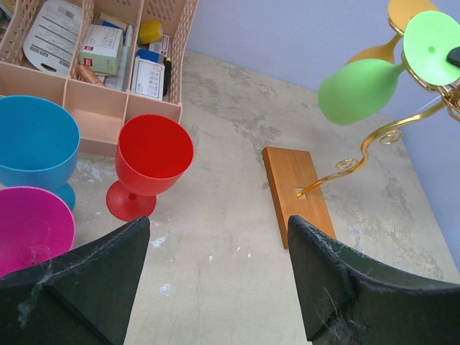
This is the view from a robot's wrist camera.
Operator: The blue goblet at (39, 131) would vanish from the frame earliest under a pan in which direction, left or right?
Robot: right
Operator: Would the blue goblet at (39, 131) get closer to the centre if the camera's view shifted left?
Robot: yes
Operator: If this photo were printed and then turned round through a full circle, which side would the red goblet at (154, 156) be on, right or left?
Robot: left
Operator: To get the pink bowl at (37, 224) more centred, should the arm rotate the camera a bit left?
Robot: yes
